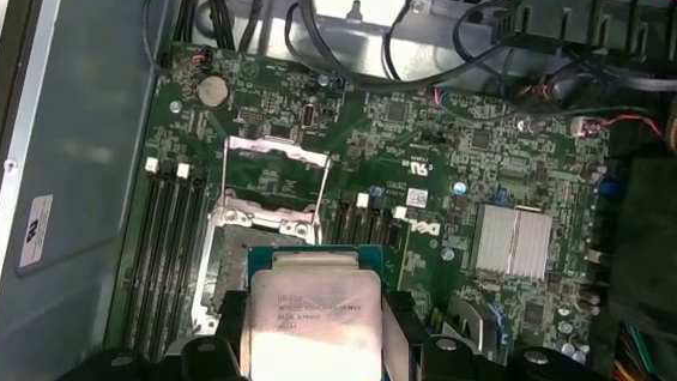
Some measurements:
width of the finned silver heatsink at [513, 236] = 4.8 cm
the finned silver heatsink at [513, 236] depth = 30.1 cm
